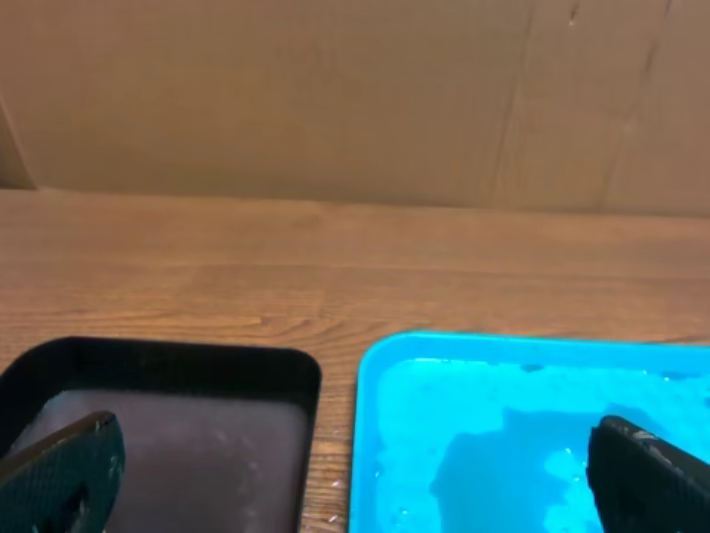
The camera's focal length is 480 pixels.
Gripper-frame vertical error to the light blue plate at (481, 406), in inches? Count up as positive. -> -6.0
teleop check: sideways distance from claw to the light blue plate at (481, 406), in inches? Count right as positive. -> 3.3
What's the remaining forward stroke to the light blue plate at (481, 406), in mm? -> 176
